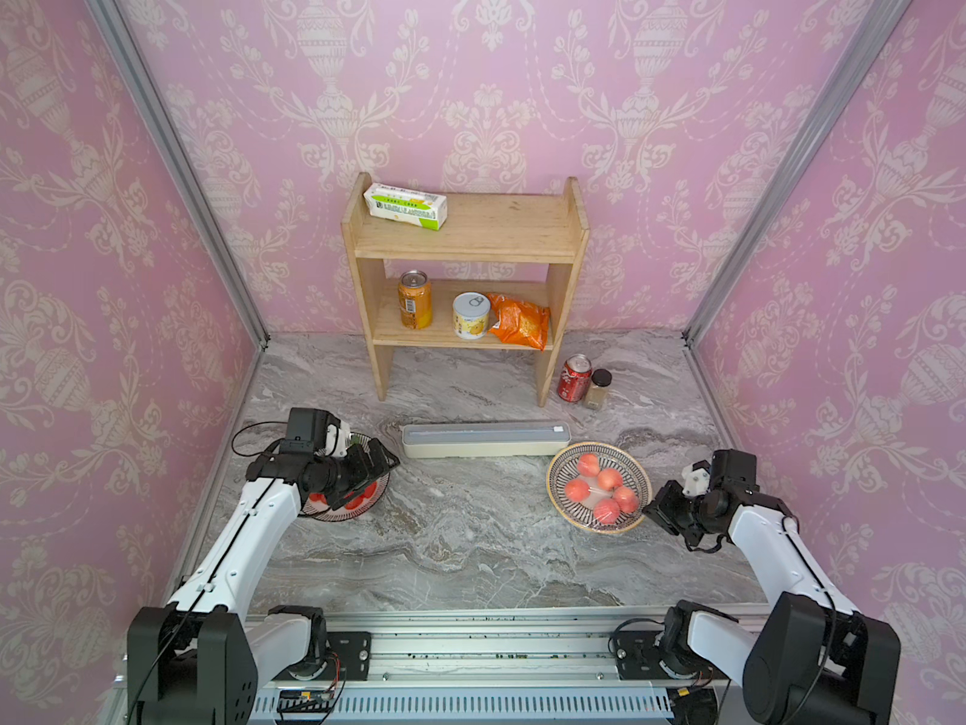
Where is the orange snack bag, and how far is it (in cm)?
(518, 322), 89.1 cm
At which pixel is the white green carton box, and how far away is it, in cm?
(427, 210), 77.3 cm
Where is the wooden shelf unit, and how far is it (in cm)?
(468, 271), 110.5 cm
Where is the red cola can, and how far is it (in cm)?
(574, 380), 102.6 cm
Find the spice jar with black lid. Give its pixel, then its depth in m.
(596, 398), 1.040 m
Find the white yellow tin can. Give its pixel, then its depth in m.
(471, 310), 0.902 m
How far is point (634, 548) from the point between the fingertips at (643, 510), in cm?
7.7
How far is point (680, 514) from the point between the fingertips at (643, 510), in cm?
12.1
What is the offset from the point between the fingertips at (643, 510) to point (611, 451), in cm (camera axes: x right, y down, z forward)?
-2.7, -9.6, 9.9
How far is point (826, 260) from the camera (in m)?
0.828
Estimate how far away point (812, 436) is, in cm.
85.9
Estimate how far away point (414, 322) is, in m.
0.918
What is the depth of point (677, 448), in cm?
101.0
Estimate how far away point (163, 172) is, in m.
0.875
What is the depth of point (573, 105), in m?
0.818
